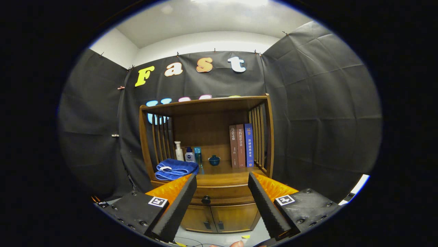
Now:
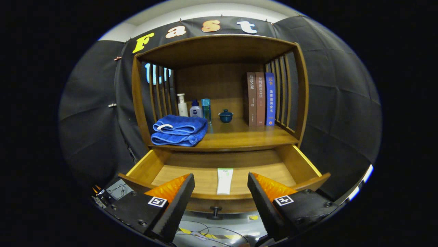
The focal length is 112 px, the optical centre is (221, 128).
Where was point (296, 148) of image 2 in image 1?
hidden
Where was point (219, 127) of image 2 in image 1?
[208, 168]
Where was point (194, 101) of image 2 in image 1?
[188, 148]
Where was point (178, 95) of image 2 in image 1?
[176, 143]
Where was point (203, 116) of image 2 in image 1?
[195, 160]
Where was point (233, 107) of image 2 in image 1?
[220, 152]
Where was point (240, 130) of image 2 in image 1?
[225, 171]
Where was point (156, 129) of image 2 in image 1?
[159, 169]
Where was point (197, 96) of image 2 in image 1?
[191, 142]
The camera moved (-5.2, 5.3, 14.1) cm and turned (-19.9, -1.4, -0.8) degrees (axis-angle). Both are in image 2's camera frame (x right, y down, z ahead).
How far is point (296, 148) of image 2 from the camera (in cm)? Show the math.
In image 1: hidden, so can't triangulate
Estimated depth ≈ 30.0 cm
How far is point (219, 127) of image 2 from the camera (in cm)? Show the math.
In image 1: (208, 168)
Lens distortion: too large to triangulate
Estimated depth ≈ 50.8 cm
